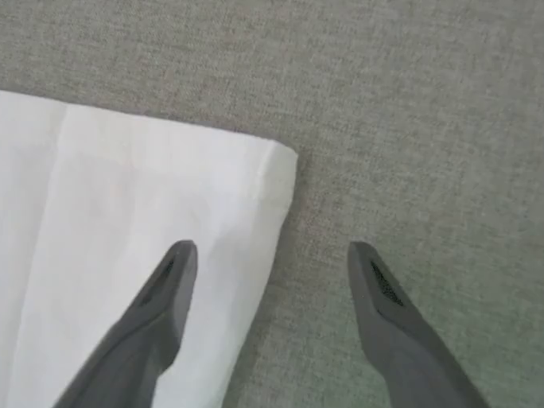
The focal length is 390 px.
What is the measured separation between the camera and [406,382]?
0.235 ft

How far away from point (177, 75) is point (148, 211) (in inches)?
2.09

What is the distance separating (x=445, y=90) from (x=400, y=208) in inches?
1.66

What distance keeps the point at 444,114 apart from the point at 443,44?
25 millimetres

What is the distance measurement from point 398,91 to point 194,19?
8.1 centimetres

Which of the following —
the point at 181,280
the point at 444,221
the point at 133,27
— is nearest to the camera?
the point at 181,280

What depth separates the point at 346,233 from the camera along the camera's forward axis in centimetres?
12.7

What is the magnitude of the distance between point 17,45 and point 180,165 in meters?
0.099

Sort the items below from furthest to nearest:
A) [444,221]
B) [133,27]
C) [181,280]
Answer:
[133,27] > [444,221] > [181,280]

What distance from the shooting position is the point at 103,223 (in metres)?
0.137

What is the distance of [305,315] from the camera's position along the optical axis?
0.127 meters

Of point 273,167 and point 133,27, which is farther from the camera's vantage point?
point 133,27

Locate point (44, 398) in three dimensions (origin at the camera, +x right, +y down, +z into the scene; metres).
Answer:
(-0.079, 0.068, 0.134)

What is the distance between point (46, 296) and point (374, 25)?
15.0cm

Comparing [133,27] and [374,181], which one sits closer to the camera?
[374,181]

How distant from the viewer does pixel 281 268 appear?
0.130 m

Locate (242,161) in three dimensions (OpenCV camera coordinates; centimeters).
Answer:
(-0.9, -1.4, 12.6)

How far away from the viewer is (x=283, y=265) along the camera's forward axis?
5.12 inches

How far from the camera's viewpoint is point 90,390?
6.6 cm

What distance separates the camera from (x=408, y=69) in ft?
0.429

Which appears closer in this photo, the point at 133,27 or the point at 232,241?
the point at 232,241

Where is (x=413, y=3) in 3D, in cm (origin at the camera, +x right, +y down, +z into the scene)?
(4.9, -6.9, 13.4)

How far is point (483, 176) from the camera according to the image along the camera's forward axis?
0.122 metres
